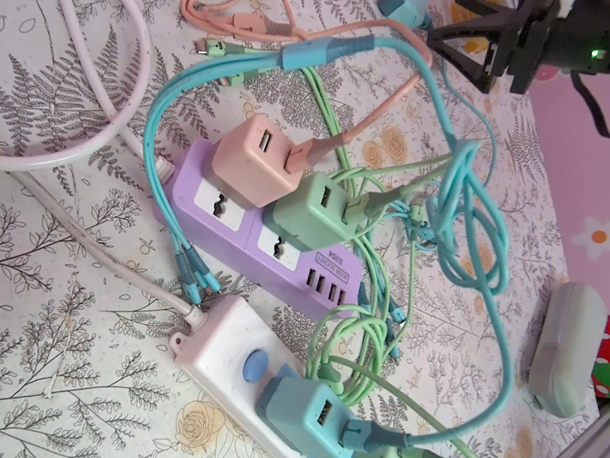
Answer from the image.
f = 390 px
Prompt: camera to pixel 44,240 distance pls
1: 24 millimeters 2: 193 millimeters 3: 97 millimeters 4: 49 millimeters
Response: 2: 193 millimeters

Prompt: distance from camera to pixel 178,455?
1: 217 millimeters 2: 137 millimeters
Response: 1: 217 millimeters

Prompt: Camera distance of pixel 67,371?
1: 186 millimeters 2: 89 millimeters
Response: 1: 186 millimeters

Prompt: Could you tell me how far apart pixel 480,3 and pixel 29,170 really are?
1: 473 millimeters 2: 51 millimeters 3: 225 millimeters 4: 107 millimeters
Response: 1: 473 millimeters

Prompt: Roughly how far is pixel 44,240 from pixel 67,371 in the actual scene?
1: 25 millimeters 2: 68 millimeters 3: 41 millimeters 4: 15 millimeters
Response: 2: 68 millimeters

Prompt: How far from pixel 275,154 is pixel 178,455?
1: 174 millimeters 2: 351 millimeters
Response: 1: 174 millimeters

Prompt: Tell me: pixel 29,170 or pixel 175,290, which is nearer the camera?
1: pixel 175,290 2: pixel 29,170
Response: 2: pixel 29,170

